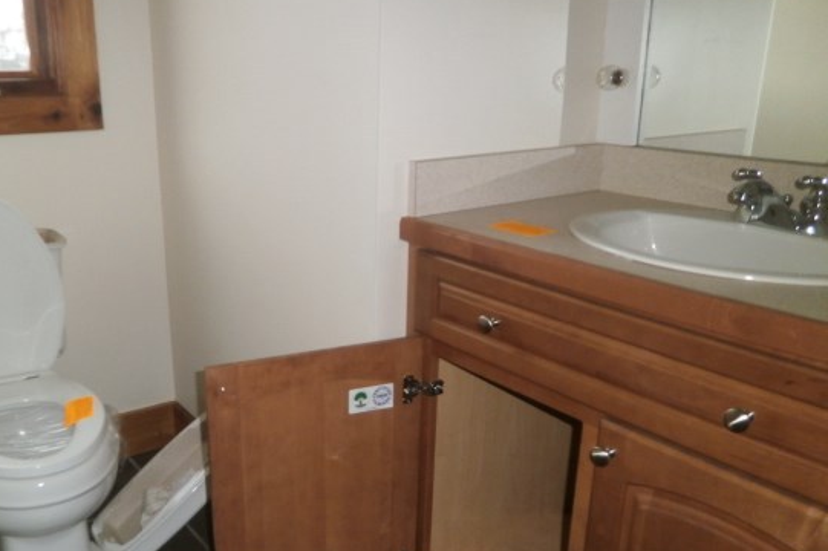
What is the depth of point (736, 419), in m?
0.871
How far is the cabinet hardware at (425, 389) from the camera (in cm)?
137.4
